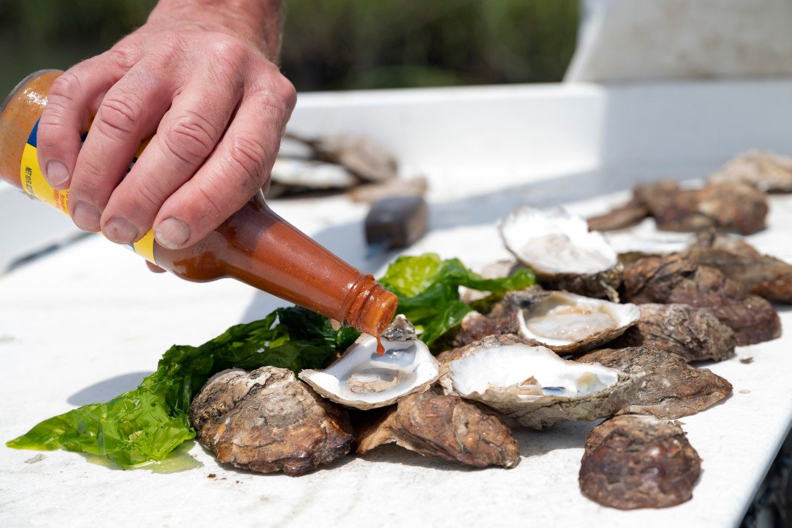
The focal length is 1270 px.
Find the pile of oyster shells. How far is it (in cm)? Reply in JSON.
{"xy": [339, 168], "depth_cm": 108.4}
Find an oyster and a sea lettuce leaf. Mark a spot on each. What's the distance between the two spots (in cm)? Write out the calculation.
Oyster: at (535, 383), depth ≈ 53.4 cm
Sea lettuce leaf: at (179, 383), depth ≈ 57.6 cm
Difference in the image plane ≈ 15.7 cm
Depth difference = 57.6 − 53.4 = 4.2 cm
Straight-line distance = √(difference in the image plane² + depth difference²) = √(15.7² + 4.2²) = 16.3 cm
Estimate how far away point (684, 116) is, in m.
1.160
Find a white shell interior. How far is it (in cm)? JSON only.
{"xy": [526, 369], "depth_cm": 55.5}
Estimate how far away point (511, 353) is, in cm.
56.2
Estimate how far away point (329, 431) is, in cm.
52.7
